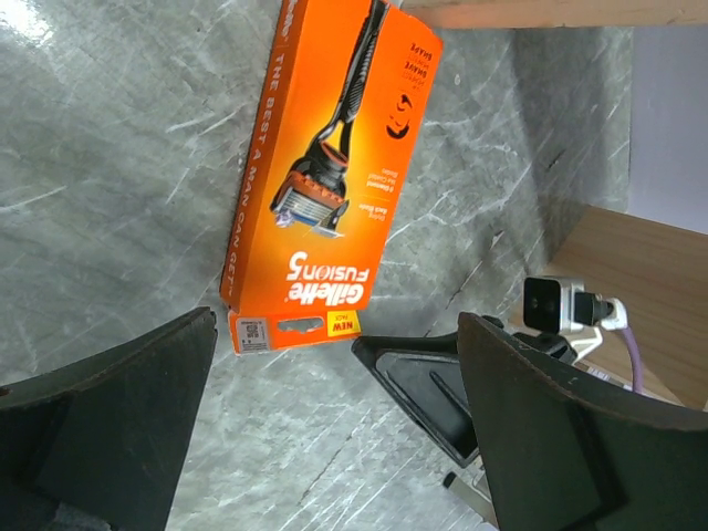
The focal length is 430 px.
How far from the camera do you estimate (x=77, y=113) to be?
17.2 centimetres

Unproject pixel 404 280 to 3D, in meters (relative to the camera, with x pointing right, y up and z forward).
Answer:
(0.043, -0.010, 0.358)

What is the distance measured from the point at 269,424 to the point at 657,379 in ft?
1.247

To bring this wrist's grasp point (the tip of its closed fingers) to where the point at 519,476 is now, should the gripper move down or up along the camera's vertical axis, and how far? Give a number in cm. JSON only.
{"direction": "down", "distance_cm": 2.7}

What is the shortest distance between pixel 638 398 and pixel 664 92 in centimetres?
62.3

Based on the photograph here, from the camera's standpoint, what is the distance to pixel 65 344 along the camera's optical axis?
0.201m

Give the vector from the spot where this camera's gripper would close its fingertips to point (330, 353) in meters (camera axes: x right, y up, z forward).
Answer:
(-0.011, -0.047, 0.179)

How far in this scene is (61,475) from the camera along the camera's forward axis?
0.234ft

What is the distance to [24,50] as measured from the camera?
155mm

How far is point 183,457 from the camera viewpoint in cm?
12.3

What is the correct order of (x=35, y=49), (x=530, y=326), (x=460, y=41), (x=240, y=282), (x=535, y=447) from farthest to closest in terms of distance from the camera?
(x=530, y=326)
(x=460, y=41)
(x=240, y=282)
(x=35, y=49)
(x=535, y=447)

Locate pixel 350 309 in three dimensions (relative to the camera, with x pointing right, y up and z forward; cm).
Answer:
(-0.2, -2.7, 28.9)

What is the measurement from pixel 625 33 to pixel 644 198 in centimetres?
31.3

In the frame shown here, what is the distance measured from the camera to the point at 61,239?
184 millimetres

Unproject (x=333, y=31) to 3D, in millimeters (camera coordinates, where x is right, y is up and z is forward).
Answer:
(-9, 114, 207)

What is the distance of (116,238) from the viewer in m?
0.199

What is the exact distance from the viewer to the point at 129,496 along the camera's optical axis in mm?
93

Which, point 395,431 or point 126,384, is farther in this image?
point 395,431

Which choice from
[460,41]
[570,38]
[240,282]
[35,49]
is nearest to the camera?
[35,49]

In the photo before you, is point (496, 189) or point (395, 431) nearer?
point (496, 189)

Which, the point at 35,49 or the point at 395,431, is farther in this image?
the point at 395,431

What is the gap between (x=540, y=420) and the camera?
0.083 m

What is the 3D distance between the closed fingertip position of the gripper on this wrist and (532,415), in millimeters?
77

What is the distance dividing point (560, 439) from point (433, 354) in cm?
18.5

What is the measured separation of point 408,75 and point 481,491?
1.814 ft

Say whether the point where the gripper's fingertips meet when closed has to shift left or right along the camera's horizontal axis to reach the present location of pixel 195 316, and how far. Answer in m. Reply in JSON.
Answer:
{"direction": "left", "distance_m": 0.042}

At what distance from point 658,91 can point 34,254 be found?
67.1 centimetres
